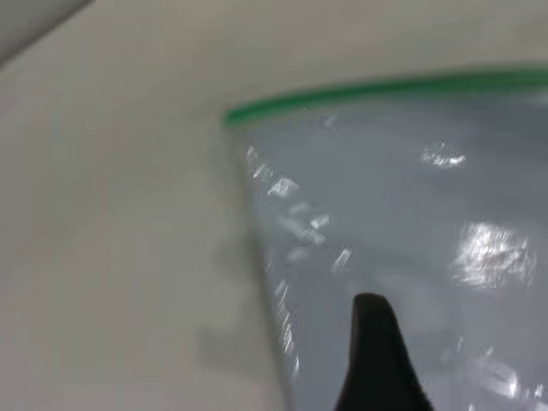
Depth to the surface at column 412, row 324, please.
Answer: ~36.3 centimetres.
Is the surface at column 123, row 147 nearer than 57 centimetres to the camera or not?
Answer: Yes.
i need the depth for the surface at column 460, row 193
Answer: ~37.6 centimetres.
What depth would a depth sensor at the camera report for the surface at column 24, row 113?
Answer: ~39.6 centimetres.
distance camera the surface at column 404, row 212
Answer: ~37.5 centimetres.
